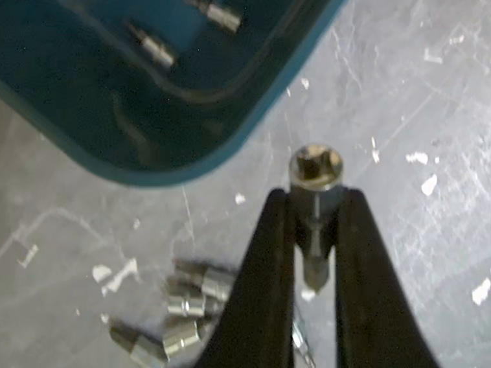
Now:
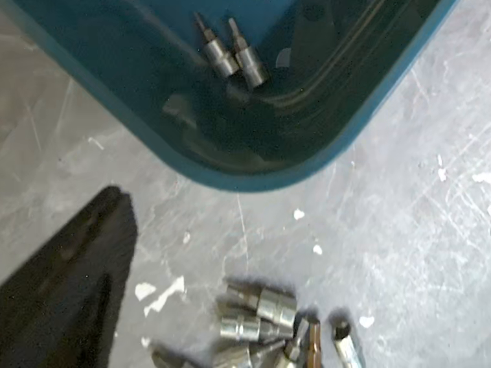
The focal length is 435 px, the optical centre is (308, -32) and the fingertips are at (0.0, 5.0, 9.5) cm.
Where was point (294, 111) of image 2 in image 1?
[224, 103]
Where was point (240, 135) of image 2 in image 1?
[172, 133]
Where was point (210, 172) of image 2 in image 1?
[134, 173]
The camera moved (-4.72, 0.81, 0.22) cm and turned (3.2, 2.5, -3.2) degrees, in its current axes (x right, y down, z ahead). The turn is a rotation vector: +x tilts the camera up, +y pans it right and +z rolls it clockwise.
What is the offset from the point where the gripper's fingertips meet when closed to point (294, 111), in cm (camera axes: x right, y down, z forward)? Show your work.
In image 1: (224, 103)
Lens distortion: small
Without the rotation = (224, 103) rotated by (-3.2, -2.5, 3.2) degrees = (194, 126)
Parallax in x = 194 - 294 = -100 px
Pixels from centre = 194 - 308 = -114 px
Depth = (focal length * move right - pixels from centre * move ahead) / parallax = (435 * (-4.72) - (-114) * 0.22) / (-100) = (-2053.2 - (-25.08)) / (-100) = -2028.12 / (-100) = 20.3 cm
Right of the camera ~ -0.6 cm
Down from the camera ~ 6.2 cm
From the fingertips = (right, down, depth) - fingertips = (-0.6, 6.2, 20.3) - (0.0, 5.0, 9.5) = (-0.6, 1.2, 10.8) cm
Between the fingers? no
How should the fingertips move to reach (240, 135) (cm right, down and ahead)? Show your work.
In image 1: (172, 133)
Lens distortion: small
Without the rotation = (172, 133) rotated by (-3.2, -2.5, 3.2) degrees = (137, 155)
Parallax in x = 137 - 240 = -103 px
Pixels from centre = 137 - 308 = -171 px
Depth = (focal length * move right - pixels from centre * move ahead) / parallax = (435 * (-4.72) - (-171) * 0.22) / (-103) = (-2053.2 - (-37.62)) / (-103) = -2015.58 / (-103) = 19.6 cm
Right of the camera ~ -3.0 cm
Down from the camera ~ 7.0 cm
From the fingertips = (right, down, depth) - fingertips = (-3.0, 7.0, 19.6) - (0.0, 5.0, 9.5) = (-3.0, 2.0, 10.1) cm
Between the fingers? no
